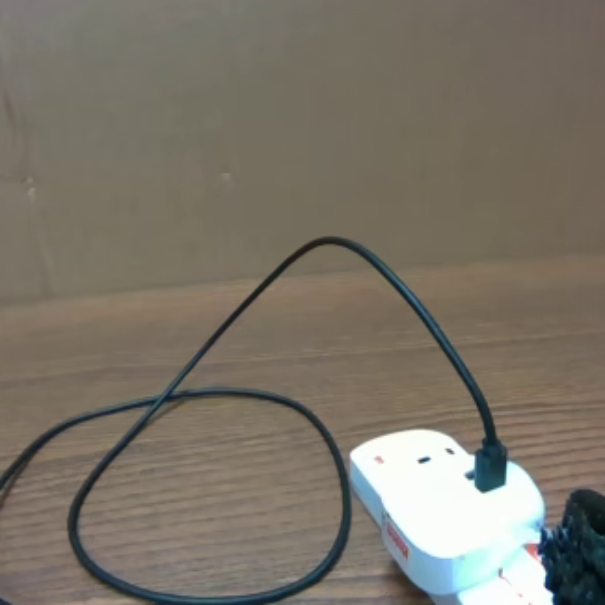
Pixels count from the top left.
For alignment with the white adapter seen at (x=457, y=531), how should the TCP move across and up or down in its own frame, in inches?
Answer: 3.2 inches right and 5.0 inches down.
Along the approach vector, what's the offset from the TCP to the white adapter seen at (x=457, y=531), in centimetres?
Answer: 12.2 centimetres.
